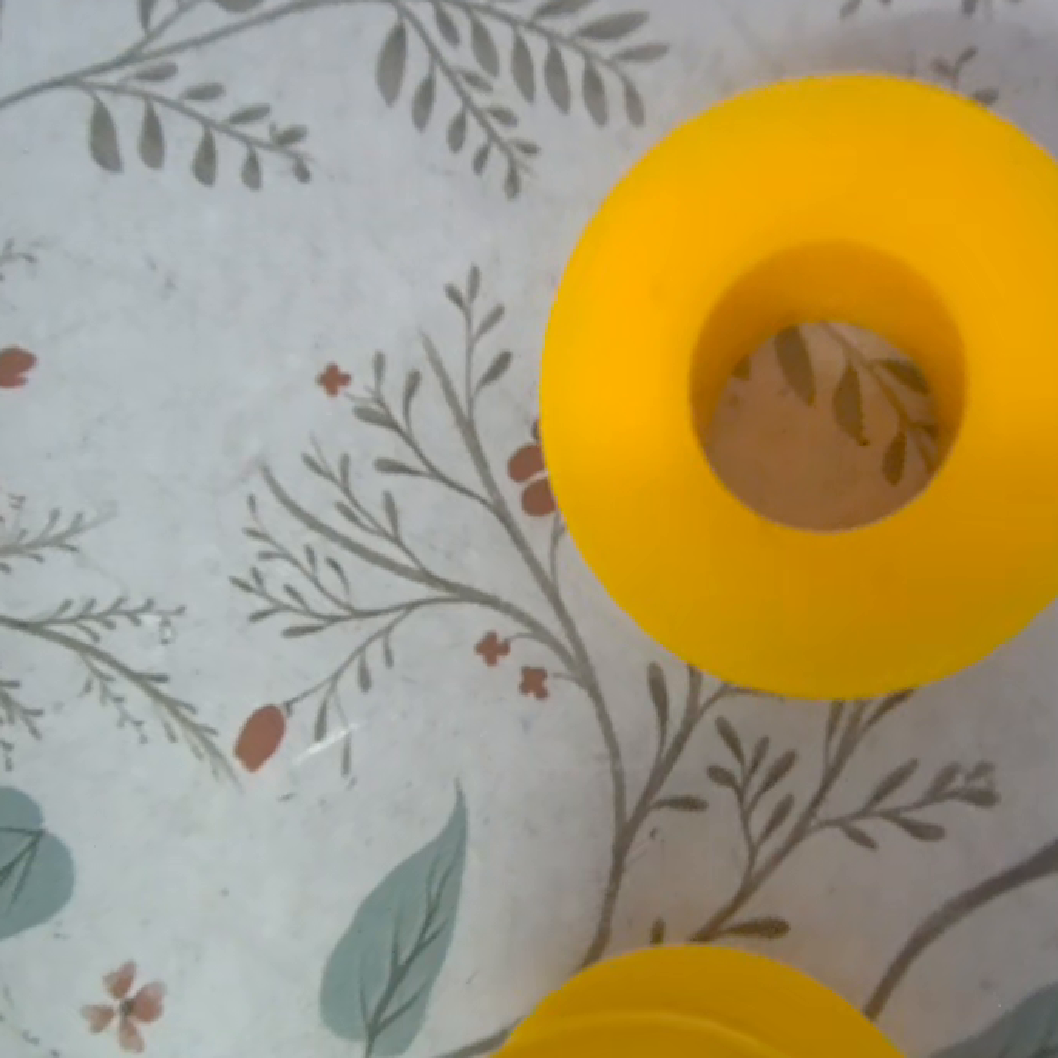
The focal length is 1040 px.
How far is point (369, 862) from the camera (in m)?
0.134
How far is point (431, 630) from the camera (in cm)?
13.4
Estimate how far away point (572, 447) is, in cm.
10.6
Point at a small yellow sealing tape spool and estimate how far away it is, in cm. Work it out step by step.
Position in the image: (861, 201)
Edge pixels: (840, 76), (840, 697)
Size in the image = 697 − 76 = 621 px
Real size ≈ 5.8 cm
Depth = focal length × real size / size in the image = 1040 × 5.8 / 621 = 9.7 cm
